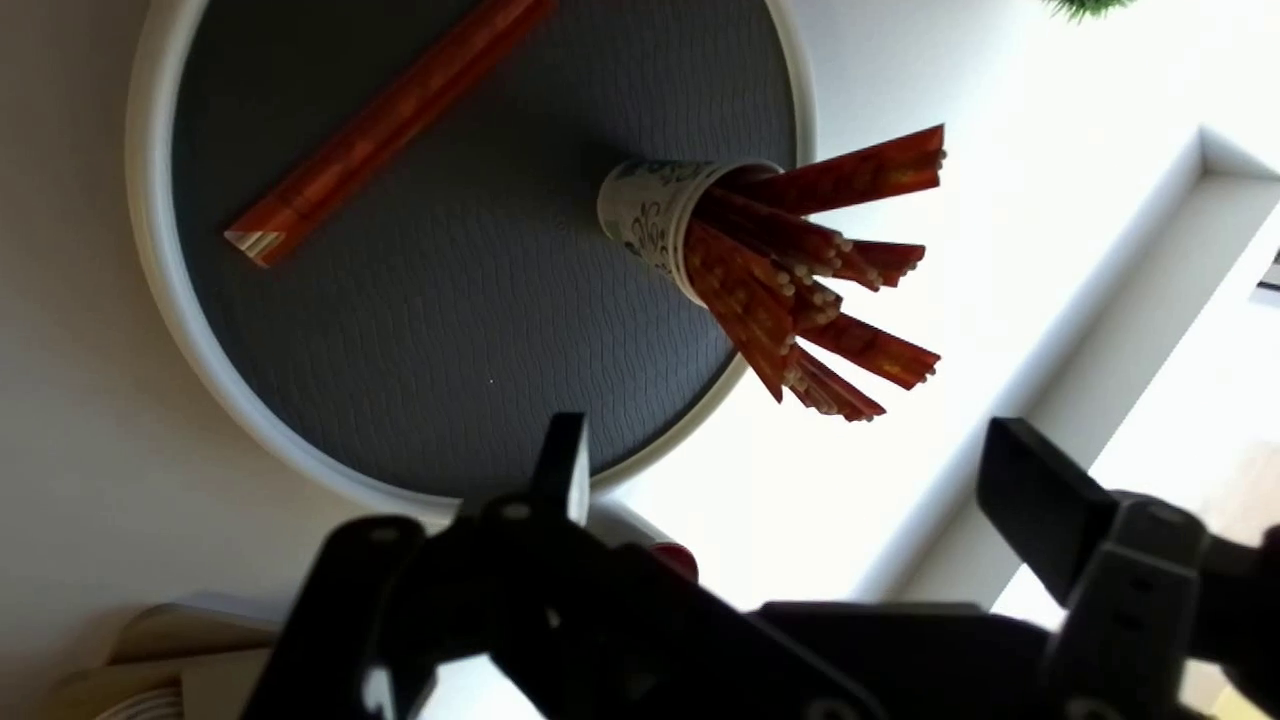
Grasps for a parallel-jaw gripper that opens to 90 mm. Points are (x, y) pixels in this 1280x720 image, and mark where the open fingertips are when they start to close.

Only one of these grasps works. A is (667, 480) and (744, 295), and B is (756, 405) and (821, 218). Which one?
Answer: B

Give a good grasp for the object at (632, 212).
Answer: [[757, 401], [834, 217]]

